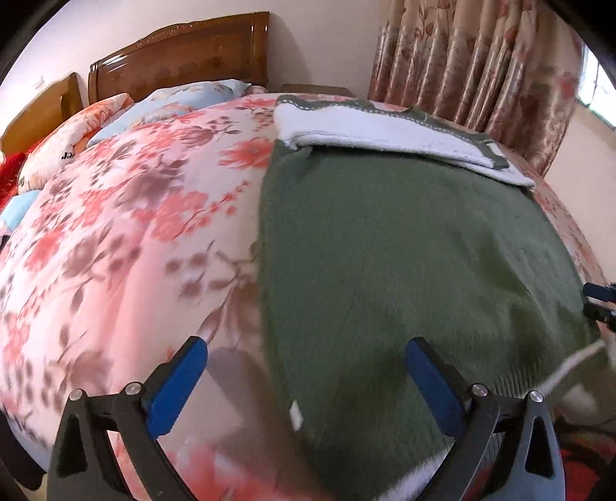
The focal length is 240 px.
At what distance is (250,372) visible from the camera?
10.9 centimetres

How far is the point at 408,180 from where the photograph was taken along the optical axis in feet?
0.73

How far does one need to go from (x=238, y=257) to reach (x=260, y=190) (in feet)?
0.23

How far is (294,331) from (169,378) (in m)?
0.07

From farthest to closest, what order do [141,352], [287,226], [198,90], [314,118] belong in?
[198,90]
[314,118]
[287,226]
[141,352]

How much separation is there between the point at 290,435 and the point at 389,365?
6.2cm

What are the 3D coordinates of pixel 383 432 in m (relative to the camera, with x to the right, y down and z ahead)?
(0.038, 0.081, 0.092)

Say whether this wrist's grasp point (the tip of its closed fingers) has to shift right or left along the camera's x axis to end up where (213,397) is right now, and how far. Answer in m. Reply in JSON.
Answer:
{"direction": "left", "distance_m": 0.046}

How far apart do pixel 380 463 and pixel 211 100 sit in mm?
1098

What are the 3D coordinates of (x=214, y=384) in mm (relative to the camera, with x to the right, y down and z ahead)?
(-46, 59, 103)

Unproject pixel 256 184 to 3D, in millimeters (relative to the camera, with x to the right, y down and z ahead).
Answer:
(-43, -73, 194)

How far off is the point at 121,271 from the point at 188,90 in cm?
105.4

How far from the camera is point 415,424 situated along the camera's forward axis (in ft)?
0.30

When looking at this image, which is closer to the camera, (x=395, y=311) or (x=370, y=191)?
(x=395, y=311)

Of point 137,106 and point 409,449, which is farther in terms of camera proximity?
point 137,106

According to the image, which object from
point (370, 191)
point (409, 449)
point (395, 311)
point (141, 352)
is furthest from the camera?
point (370, 191)

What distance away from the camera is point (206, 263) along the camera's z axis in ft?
0.47

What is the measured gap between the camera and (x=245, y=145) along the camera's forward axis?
9.40 inches

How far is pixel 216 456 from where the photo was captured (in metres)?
0.08

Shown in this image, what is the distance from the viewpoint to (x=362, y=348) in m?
0.12

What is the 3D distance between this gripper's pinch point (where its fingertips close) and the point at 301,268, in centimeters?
4.0

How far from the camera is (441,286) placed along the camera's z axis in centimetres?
15.0

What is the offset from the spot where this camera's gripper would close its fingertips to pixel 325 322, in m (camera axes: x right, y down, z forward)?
(0.011, -0.004, 0.000)

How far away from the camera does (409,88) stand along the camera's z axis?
2.828ft

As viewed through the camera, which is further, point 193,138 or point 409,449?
point 193,138

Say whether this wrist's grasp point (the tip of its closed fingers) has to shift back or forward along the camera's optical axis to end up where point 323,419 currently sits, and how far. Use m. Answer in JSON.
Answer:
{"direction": "back", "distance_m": 0.034}

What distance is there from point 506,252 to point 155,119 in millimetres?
928
